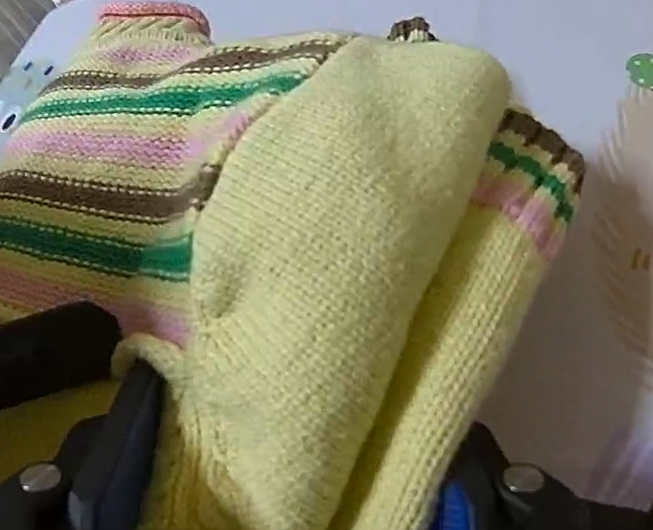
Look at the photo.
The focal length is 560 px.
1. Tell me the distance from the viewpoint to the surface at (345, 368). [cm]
Approx. 8.9 cm.
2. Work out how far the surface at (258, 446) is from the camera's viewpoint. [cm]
Approx. 8.8 cm.
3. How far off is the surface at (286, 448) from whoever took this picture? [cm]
Approx. 8.6 cm.
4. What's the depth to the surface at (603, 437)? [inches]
Approx. 5.2 in.
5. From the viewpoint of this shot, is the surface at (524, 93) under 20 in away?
Yes.
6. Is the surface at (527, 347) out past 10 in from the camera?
No.
